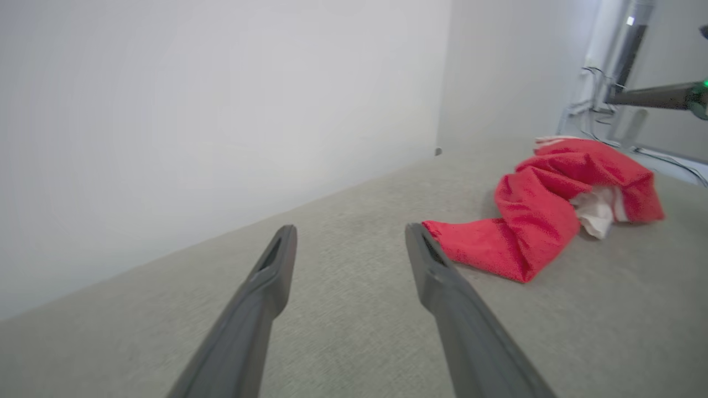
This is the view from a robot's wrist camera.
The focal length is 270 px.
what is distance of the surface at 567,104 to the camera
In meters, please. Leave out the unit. 1.222
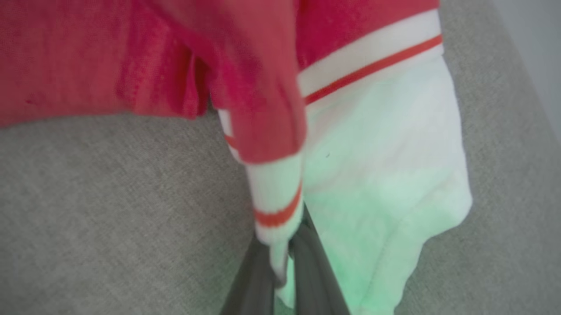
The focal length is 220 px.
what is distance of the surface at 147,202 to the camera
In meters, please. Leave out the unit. 0.092
